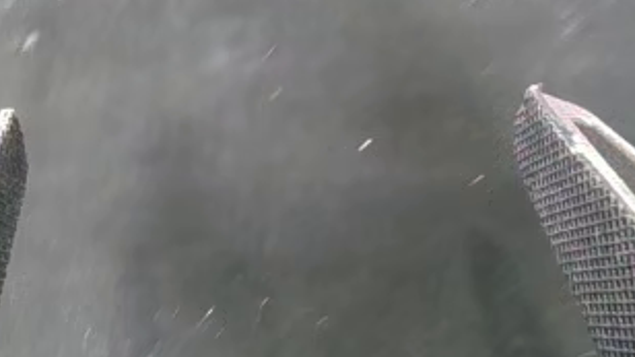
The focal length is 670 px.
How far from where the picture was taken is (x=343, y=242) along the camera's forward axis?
0.203 m

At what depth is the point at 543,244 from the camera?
21.2 centimetres

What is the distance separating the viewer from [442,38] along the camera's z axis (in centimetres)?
23.2

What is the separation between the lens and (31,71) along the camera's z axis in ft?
0.690

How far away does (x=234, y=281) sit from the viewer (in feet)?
0.642

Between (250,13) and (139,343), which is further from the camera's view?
(250,13)

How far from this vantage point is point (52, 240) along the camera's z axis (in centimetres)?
19.3

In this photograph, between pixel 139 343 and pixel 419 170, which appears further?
pixel 419 170

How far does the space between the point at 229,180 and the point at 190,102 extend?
3.0 centimetres

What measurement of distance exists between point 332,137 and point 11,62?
11.0 cm

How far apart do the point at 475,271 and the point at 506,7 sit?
94 millimetres

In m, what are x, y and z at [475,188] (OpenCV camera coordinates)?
(0.047, 0.003, 0.214)

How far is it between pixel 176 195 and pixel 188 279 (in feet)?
0.087

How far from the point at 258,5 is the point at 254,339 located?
0.112 m

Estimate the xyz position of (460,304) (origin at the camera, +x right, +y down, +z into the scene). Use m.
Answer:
(0.040, 0.036, 0.202)

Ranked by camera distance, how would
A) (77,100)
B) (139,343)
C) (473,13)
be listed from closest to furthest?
(139,343)
(77,100)
(473,13)

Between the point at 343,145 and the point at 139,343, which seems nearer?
the point at 139,343

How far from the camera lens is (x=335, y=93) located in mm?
220

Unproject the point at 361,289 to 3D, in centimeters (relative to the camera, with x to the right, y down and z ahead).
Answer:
(1.2, 3.2, 19.9)

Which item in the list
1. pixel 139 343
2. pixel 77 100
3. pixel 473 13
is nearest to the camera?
pixel 139 343

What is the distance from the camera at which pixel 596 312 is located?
11.3cm

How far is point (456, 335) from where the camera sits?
0.651 feet

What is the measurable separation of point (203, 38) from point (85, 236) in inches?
3.04
